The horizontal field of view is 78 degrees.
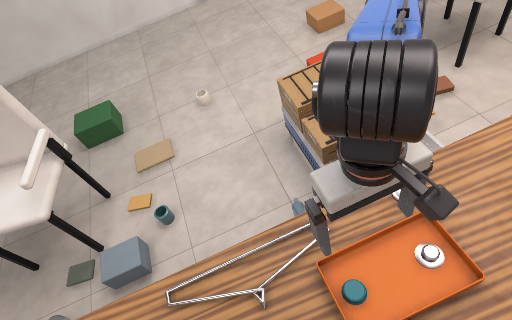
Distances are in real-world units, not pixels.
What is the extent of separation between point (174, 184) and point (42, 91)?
2.167 metres

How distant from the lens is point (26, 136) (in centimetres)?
161.6

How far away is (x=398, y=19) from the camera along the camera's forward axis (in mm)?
295

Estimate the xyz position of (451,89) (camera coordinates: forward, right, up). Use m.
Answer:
(1.957, 1.206, 0.435)

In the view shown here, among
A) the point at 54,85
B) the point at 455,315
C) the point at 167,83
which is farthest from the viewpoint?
the point at 54,85

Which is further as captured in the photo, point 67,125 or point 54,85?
point 54,85

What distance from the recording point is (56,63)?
349.0 cm

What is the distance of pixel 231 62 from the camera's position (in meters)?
2.725

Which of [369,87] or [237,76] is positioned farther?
[237,76]

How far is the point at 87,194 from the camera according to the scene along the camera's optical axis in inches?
85.93

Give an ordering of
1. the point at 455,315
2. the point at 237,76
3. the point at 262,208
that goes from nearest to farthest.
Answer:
1. the point at 455,315
2. the point at 262,208
3. the point at 237,76

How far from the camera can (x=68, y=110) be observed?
2.877 meters

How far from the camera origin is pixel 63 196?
2.226 m

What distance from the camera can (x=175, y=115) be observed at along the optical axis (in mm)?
2473

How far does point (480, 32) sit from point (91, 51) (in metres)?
3.618

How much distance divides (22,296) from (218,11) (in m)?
2.953

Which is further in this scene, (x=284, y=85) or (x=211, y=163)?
(x=211, y=163)

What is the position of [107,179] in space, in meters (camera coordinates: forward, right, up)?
(2.224, -1.041, -0.137)

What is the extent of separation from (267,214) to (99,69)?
249.6 cm

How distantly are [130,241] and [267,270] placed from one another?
1170mm

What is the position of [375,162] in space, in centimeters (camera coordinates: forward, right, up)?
(30.8, 11.6, -0.2)

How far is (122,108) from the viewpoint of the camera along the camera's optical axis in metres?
2.697

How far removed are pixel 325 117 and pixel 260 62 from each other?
2488 millimetres
